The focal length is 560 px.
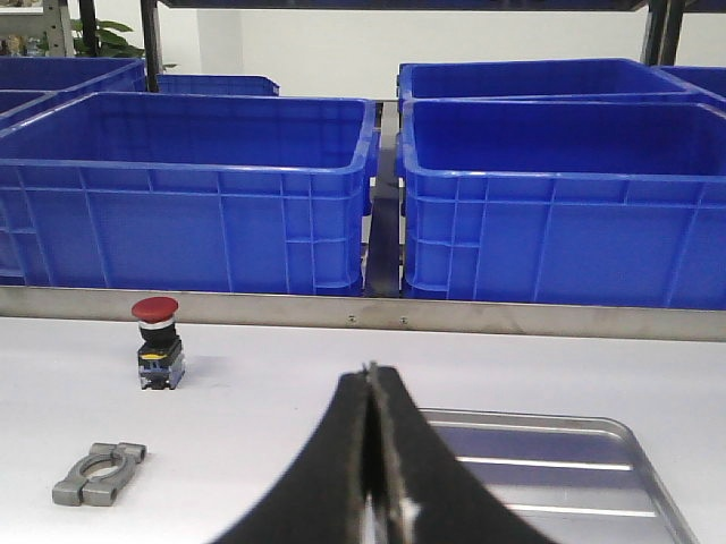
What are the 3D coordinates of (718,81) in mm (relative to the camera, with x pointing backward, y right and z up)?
(-1028, 656, 326)

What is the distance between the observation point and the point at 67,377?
516mm

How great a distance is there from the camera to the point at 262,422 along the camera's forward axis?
0.455 meters

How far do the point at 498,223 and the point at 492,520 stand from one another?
20.18 inches

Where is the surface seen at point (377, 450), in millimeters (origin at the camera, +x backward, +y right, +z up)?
(-91, 3, -31)

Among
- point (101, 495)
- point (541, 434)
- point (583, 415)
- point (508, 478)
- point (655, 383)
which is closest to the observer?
point (101, 495)

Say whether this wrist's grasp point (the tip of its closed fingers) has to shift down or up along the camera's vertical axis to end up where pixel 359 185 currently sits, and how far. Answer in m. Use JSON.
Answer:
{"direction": "up", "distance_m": 0.107}

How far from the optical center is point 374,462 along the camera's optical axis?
0.304 feet

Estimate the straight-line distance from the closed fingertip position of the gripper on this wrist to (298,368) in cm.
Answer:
42.6

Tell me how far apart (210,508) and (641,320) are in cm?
45.9

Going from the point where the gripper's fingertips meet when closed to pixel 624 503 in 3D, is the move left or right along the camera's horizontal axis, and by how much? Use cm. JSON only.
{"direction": "right", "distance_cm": 17.3}

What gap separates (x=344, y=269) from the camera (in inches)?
23.52

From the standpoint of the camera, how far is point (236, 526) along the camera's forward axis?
0.215 feet

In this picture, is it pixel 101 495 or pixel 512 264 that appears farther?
pixel 512 264

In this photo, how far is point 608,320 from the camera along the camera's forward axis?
1.936 ft

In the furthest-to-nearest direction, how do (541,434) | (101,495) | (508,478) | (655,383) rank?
1. (655,383)
2. (541,434)
3. (508,478)
4. (101,495)

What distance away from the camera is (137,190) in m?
0.567

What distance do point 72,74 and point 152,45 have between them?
117.8 cm

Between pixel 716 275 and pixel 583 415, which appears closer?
pixel 583 415

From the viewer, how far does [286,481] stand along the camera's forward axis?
0.248 feet

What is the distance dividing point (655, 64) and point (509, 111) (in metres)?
1.558

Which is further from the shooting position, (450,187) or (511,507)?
(450,187)

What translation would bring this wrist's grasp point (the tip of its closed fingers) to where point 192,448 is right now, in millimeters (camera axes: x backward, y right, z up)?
(-309, -129, -111)

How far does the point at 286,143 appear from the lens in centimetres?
84.0

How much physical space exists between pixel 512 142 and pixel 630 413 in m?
0.457

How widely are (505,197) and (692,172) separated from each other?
40.0cm

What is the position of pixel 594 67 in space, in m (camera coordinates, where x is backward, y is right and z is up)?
(-1.054, 0.441, 0.359)
